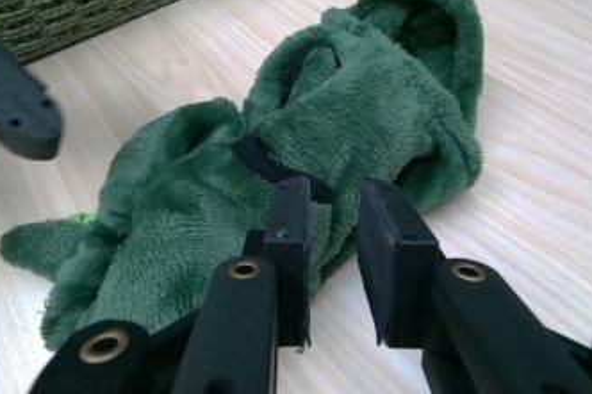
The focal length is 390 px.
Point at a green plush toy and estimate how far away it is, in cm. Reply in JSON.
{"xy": [361, 104], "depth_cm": 16.5}
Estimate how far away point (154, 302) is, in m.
0.129
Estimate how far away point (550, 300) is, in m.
0.173
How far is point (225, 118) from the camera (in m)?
0.183
